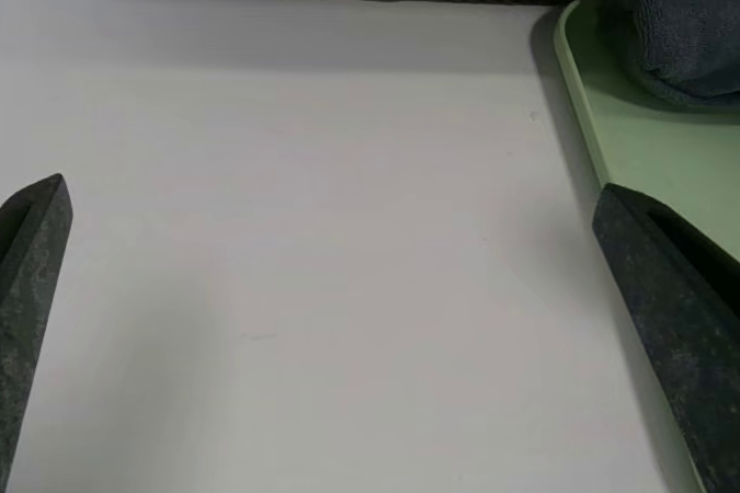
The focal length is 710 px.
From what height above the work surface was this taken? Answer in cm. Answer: It's 24cm up.
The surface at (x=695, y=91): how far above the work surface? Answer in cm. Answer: It's 2cm up.
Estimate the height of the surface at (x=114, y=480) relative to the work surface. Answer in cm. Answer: Its height is 0cm.
